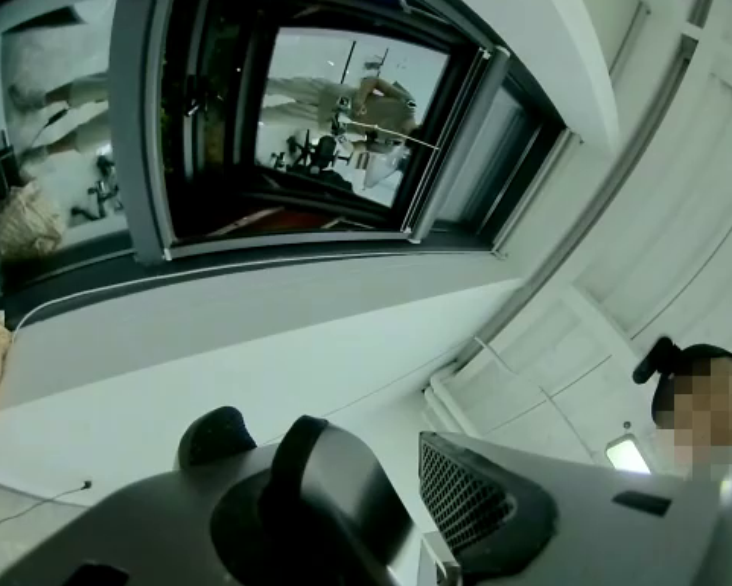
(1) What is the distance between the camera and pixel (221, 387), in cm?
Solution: Somewhere near 50.5 centimetres.
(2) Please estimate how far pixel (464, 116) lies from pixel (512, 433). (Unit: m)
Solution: About 2.169 metres.
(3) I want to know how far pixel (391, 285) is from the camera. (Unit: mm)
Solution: Roughly 729 millimetres.
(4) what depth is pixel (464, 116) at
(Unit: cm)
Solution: That's 59.2 centimetres.
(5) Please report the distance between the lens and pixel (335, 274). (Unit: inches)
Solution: About 27.2 inches.
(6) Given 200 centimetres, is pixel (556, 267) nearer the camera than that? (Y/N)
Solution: Y
